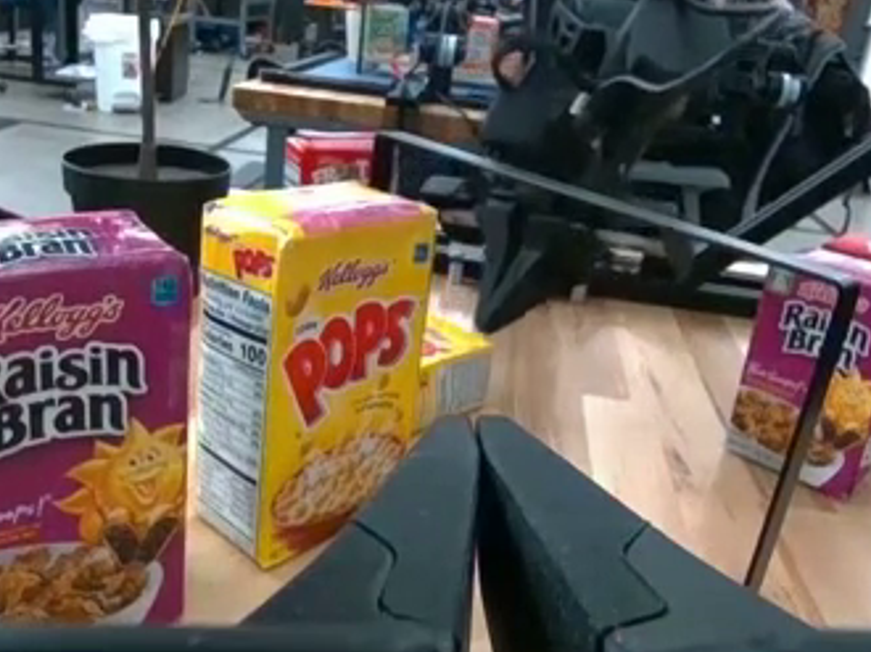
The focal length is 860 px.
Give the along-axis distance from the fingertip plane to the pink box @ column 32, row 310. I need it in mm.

105 millimetres.

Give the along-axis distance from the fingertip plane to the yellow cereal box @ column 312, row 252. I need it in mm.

168 millimetres.

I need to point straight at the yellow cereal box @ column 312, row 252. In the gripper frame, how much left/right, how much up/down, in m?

0.040 metres to the left; 0.021 metres down.

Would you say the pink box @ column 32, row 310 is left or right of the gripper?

Left.

